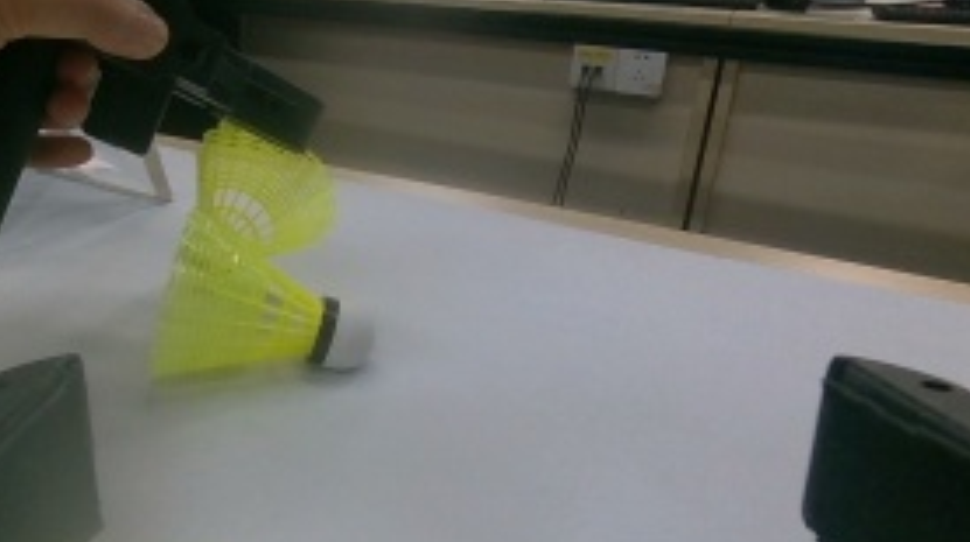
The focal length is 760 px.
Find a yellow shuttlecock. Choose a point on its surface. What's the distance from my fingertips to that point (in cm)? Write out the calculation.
Where the fingertips would meet: pixel (440, 389), depth ≈ 11.2 cm
Yellow shuttlecock: pixel (264, 187), depth ≈ 30.4 cm
Forward = object depth − fingertip depth = 30.4 − 11.2 = 19.2 cm
Right of the fingertips ≈ -5.5 cm
Down from the fingertips ≈ -6.7 cm
Straight-line distance = √(forward² + right² + down²) = √(19.2² + (-5.5)² + (-6.7)²) = 21.1 cm
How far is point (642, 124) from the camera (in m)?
1.483
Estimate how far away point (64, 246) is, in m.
0.404
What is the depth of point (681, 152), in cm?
147.1
